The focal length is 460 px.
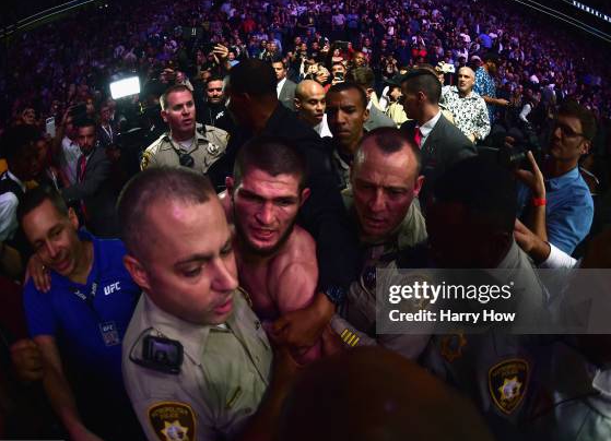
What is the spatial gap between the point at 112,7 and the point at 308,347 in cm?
1562

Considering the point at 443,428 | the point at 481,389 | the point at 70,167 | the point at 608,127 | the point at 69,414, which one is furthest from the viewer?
the point at 608,127

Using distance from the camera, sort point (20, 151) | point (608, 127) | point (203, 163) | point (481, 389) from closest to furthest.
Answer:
point (481, 389)
point (20, 151)
point (203, 163)
point (608, 127)

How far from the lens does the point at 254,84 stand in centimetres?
233

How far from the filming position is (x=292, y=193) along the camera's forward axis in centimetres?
165

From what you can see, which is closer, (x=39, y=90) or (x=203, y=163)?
(x=203, y=163)

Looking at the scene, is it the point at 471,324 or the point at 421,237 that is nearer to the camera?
the point at 471,324

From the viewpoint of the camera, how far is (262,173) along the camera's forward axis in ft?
5.38

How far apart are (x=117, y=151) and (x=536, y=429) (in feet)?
10.9

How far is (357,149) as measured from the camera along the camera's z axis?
196cm

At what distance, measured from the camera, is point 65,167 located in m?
4.16

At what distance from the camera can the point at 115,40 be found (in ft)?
43.1

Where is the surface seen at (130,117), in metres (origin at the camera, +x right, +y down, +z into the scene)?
(-1.86, -1.10, 4.95)

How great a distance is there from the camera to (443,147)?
9.90 feet

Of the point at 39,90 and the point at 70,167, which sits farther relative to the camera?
the point at 39,90

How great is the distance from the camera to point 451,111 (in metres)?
4.63

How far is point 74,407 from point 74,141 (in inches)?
121

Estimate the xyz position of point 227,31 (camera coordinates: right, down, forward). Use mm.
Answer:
(-2281, -5583, 13617)

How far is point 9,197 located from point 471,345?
2666 mm

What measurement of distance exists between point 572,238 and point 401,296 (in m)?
1.34

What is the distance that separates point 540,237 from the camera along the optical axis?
2.16m

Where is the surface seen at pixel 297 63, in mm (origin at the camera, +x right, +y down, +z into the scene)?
(-167, -3462, 10175)

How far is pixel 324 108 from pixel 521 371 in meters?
3.25
